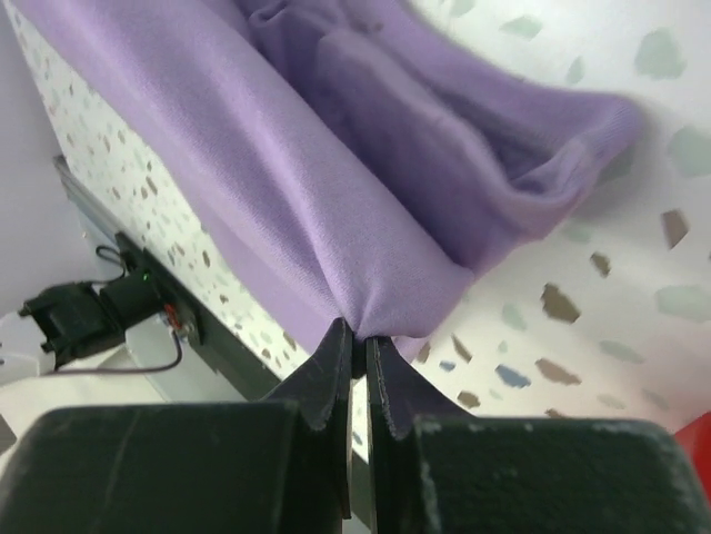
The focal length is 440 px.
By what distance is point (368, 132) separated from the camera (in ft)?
0.622

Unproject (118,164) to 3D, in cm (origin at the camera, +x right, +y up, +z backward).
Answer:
(-27.8, 12.4, -49.0)

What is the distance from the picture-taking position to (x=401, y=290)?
0.443ft

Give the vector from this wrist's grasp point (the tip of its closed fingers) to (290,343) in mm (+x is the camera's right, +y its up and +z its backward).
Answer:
(-66, -45, -249)

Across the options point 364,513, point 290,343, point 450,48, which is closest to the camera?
point 450,48

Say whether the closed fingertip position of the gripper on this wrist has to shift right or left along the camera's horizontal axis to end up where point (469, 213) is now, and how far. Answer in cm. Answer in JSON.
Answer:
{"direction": "right", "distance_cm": 4.2}

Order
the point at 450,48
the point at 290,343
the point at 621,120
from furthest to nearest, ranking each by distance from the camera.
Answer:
1. the point at 290,343
2. the point at 450,48
3. the point at 621,120

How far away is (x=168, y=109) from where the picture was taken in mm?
143

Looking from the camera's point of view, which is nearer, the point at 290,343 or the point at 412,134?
the point at 412,134

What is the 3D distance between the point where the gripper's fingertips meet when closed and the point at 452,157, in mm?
73

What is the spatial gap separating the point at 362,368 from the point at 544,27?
0.415 ft

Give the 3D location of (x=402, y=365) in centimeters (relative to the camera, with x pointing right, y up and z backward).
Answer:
(0.9, -2.1, -9.9)

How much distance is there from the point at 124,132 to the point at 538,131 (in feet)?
1.375

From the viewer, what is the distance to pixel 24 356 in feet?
1.480

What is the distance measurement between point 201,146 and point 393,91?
0.255 feet

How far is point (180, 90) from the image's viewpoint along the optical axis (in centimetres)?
14.3

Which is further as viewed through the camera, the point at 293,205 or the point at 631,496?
the point at 293,205

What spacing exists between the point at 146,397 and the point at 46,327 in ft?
2.204

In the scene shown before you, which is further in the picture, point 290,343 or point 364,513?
point 364,513

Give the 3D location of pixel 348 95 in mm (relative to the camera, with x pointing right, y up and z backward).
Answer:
(-7, 77, -187)

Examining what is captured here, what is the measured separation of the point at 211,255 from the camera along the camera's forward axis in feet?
1.405

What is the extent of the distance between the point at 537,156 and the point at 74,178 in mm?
716

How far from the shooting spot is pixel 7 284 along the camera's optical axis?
28.54 inches

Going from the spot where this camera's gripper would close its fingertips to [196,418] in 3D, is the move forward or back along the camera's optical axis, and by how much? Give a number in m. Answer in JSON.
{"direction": "back", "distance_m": 0.117}

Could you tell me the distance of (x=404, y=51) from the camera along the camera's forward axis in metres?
0.175

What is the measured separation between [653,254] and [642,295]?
0.018 m

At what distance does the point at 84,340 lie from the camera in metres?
0.492
